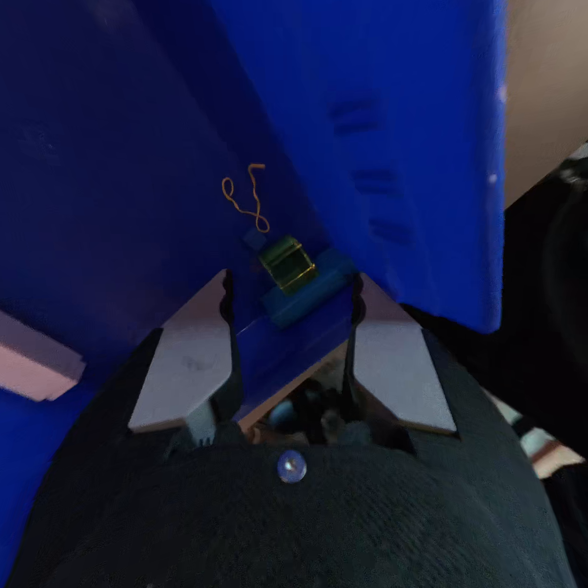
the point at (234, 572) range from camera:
3.8cm
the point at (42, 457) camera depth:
11.8cm
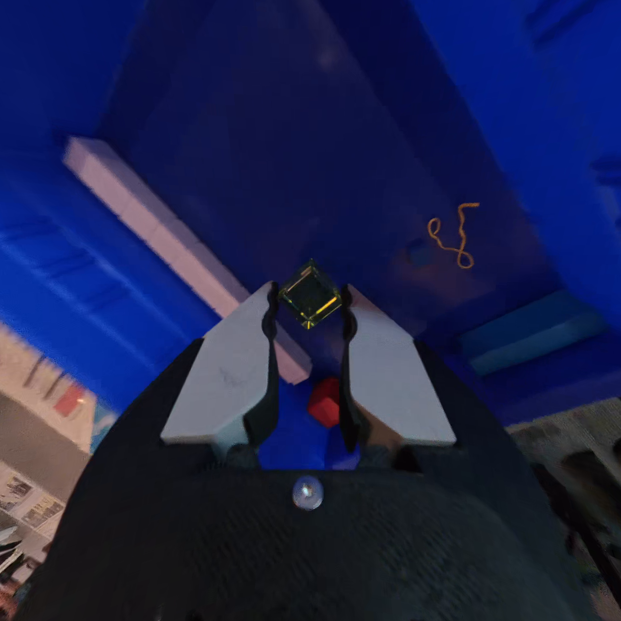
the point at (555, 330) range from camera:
13.3cm
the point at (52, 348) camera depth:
11.8cm
